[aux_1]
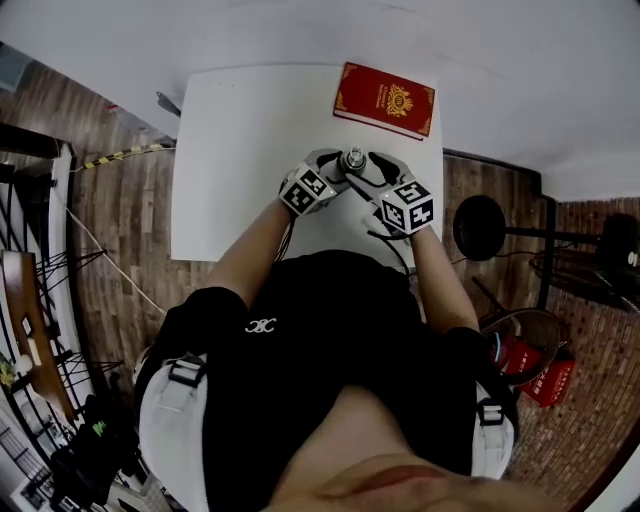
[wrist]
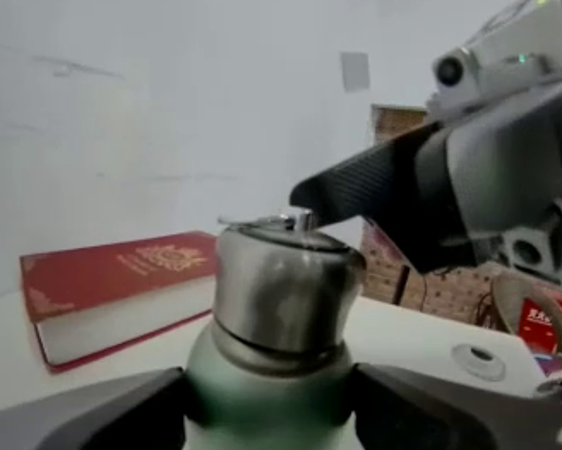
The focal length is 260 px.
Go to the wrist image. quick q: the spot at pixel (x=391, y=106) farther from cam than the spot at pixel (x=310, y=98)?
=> Yep
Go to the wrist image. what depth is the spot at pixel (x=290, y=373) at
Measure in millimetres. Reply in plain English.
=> The camera sees the spot at pixel (x=290, y=373) at a depth of 85 mm.
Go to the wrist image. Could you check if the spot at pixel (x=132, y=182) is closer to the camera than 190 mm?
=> Nope
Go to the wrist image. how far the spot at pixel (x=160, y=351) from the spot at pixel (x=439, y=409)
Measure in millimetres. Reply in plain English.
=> The real-world distance between the spot at pixel (x=160, y=351) and the spot at pixel (x=439, y=409) is approximately 217 mm.
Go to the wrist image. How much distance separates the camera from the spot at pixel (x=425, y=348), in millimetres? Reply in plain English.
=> In camera coordinates, the spot at pixel (x=425, y=348) has a depth of 243 mm.
